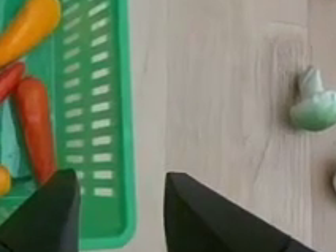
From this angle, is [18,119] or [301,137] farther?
[301,137]

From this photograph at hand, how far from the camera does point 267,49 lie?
0.309m

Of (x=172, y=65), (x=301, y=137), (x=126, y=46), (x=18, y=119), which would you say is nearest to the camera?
(x=126, y=46)

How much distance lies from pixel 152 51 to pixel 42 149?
8.3 cm

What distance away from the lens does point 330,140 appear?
32.5 cm

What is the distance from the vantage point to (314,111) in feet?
0.964

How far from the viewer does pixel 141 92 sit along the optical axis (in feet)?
0.878

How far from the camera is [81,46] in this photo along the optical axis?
227 mm

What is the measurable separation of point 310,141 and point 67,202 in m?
0.250

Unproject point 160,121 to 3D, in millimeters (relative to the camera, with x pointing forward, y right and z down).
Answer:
(271, -5, -3)

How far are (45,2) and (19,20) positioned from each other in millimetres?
14

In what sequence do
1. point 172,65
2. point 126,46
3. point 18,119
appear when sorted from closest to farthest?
point 126,46, point 18,119, point 172,65

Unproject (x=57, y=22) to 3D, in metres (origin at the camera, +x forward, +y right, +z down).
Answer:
(0.238, -0.053, -0.049)

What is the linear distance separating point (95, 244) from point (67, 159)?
58mm

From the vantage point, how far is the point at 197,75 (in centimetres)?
28.5

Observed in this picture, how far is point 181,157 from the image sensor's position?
276 millimetres

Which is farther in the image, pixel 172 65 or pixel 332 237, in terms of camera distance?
pixel 332 237

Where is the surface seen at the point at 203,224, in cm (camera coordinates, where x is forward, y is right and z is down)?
(8.5, 0.5, 1.6)

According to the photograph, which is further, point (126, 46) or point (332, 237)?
point (332, 237)

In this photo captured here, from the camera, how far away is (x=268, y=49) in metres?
0.309

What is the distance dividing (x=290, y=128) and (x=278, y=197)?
0.131ft

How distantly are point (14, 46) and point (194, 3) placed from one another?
0.357 feet

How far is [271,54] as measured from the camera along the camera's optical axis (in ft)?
1.017
